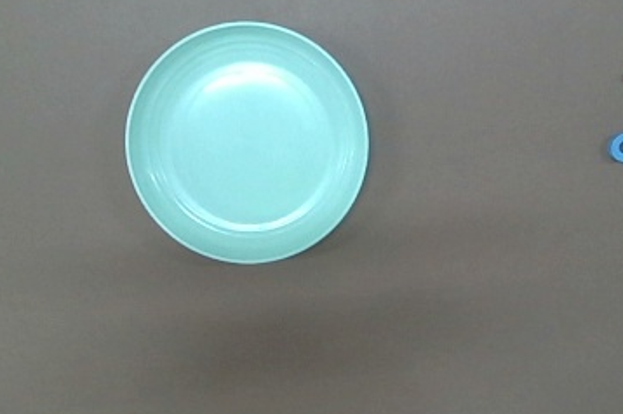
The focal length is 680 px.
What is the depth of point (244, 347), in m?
0.599
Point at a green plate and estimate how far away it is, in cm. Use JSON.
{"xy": [247, 133], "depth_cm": 56.7}
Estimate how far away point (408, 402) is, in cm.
61.0
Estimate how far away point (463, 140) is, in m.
0.580
